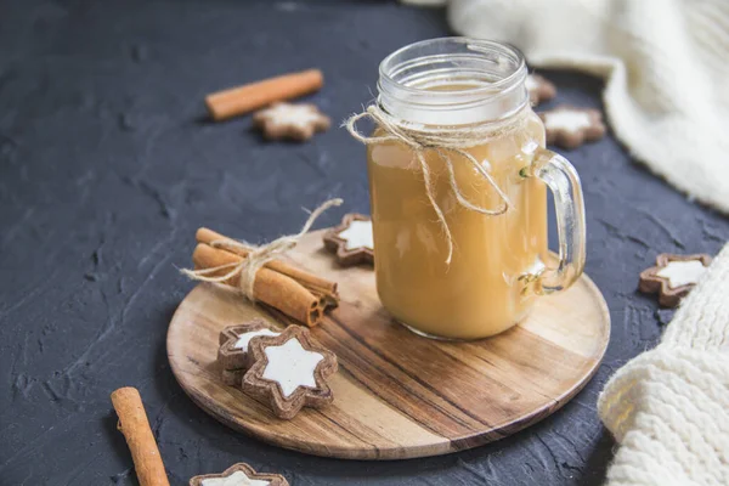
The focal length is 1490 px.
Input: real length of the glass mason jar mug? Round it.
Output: ~13 cm.
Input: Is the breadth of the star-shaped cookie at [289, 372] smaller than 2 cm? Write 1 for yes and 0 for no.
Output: 0
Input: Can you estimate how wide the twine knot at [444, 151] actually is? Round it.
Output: ~7 cm.
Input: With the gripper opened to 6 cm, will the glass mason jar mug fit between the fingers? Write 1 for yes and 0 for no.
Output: 0
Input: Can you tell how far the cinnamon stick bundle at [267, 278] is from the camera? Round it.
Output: ~69 cm.
